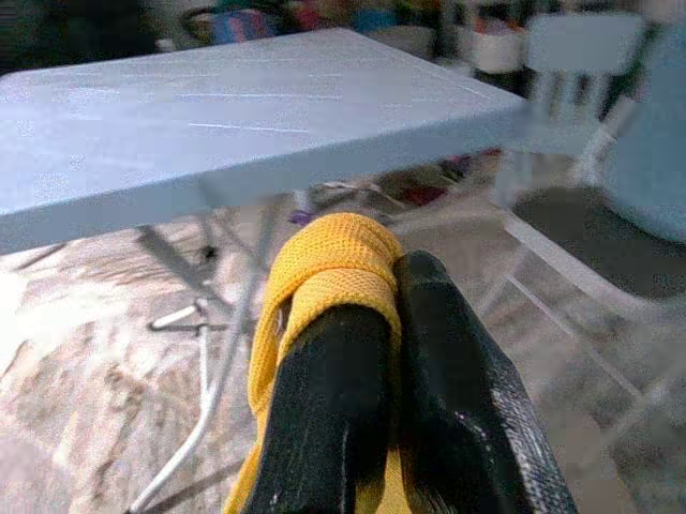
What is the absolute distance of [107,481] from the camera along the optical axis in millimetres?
900

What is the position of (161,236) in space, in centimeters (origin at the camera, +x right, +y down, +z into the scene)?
(-28.2, -2.5, 67.7)

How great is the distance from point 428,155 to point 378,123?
0.060 meters

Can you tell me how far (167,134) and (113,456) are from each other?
0.800 metres

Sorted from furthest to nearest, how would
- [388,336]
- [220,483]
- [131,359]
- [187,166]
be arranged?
1. [131,359]
2. [220,483]
3. [187,166]
4. [388,336]

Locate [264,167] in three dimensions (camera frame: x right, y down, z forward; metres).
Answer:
(-0.072, -0.077, 0.398)

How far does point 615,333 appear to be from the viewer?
43.53 inches

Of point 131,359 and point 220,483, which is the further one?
point 131,359

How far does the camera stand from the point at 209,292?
747 mm

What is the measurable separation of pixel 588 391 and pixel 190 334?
1011 millimetres

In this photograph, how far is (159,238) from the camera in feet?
2.204

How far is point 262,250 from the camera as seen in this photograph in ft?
2.214

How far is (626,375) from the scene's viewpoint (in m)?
1.001

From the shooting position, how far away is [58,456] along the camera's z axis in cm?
95.7

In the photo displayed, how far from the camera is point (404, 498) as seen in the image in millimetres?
68

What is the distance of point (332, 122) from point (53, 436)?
1.015 meters

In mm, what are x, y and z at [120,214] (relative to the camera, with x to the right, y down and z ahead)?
(-194, -33, 379)

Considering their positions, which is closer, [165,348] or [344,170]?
[344,170]

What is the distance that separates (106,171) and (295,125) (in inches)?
7.38

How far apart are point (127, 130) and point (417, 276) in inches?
20.64

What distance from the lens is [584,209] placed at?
2.860 ft

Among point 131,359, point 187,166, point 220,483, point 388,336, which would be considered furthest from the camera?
point 131,359

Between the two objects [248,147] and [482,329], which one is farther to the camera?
[248,147]
